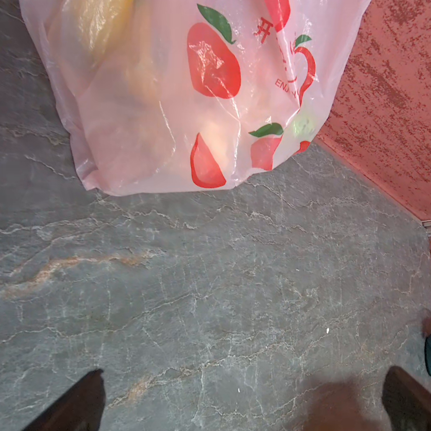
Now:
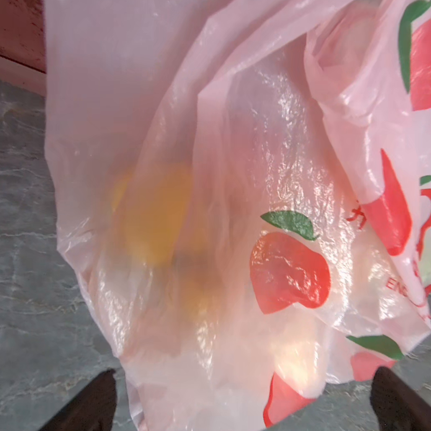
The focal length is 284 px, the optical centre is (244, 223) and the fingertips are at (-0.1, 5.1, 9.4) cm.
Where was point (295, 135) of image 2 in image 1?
out of view
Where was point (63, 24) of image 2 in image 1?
out of view
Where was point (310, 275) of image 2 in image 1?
[228, 69]
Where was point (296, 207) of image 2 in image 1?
[220, 10]
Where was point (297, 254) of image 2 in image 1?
[220, 50]
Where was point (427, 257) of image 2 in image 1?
[305, 114]
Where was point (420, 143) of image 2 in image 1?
[302, 0]
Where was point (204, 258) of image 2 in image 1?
[154, 17]
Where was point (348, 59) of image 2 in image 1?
out of view
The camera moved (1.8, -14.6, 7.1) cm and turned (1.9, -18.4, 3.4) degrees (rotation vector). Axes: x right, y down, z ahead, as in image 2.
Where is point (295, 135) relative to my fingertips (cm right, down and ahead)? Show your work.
Same point in image 1: out of view, so can't triangulate
Estimated depth ≈ 13.7 cm
Right of the camera ≈ 2.5 cm
Down from the camera ≈ -4.0 cm
From the fingertips = (right, down, depth) - fingertips = (2.5, -4.0, 13.7) - (-0.1, 5.1, 9.4) = (2.6, -9.1, 4.3) cm
If I closed now, would that point be between the fingertips? no
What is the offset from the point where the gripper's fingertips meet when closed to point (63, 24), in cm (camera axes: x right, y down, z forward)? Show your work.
Same point in image 1: out of view, so can't triangulate
Estimated depth ≈ 10.6 cm
Right of the camera ≈ -6.8 cm
Down from the camera ≈ -7.0 cm
From the fingertips = (right, down, depth) - fingertips = (-6.8, -7.0, 10.6) - (-0.1, 5.1, 9.4) = (-6.7, -12.1, 1.2) cm
If I closed now, would that point be between the fingertips? no
